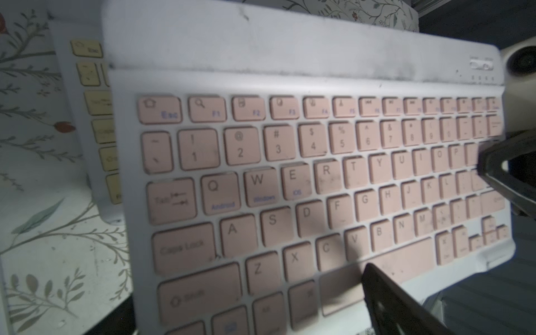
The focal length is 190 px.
If we only count the gripper's forward direction, how far is the yellow keypad near (x=79, y=44) from the fingertips? Measure in mm.
Answer:
78
please estimate depth for the yellow-keyed keypad near (x=88, y=73)
Measure in mm.
Answer:
122
How much do I need to move up or down, in my own frame, to center the gripper on the yellow keypad near (x=79, y=44)? Measure in mm. Use signs: + is down.
Answer:
-99
